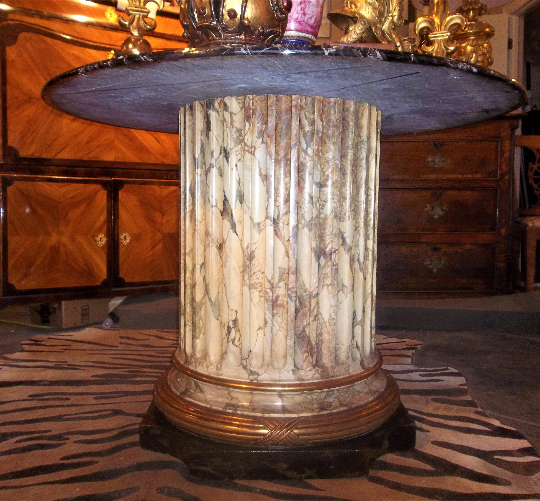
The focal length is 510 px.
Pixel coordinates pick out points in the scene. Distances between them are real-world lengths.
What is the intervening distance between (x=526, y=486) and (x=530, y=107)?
5.12 metres

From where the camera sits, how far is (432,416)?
1.47 m

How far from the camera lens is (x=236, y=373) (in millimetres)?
1198

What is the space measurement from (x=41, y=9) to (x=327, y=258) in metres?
2.16

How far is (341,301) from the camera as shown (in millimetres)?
1224

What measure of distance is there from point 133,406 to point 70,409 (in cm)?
18

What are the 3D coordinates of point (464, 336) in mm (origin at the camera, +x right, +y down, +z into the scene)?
(977, 432, 2555)

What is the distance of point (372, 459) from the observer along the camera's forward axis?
1.18 metres

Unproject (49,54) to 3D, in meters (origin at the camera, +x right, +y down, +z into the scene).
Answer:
(-1.10, -0.97, 2.52)

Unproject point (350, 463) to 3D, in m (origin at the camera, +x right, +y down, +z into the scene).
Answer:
(0.18, 0.48, 1.13)

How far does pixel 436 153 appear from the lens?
2.87 metres

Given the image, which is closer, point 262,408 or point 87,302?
point 262,408

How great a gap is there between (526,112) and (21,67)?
10.6ft

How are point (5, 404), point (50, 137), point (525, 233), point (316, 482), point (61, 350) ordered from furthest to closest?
point (525, 233) > point (50, 137) > point (61, 350) > point (5, 404) > point (316, 482)

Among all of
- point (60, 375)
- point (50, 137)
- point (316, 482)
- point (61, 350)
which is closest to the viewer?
point (316, 482)

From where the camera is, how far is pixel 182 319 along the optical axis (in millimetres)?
1359

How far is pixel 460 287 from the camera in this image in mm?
2887

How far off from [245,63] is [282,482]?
2.85ft

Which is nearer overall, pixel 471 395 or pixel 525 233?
pixel 471 395

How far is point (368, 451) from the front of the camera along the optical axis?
3.77 feet

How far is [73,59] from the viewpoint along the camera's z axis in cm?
261

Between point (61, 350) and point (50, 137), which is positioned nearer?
point (61, 350)

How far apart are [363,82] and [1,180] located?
200cm
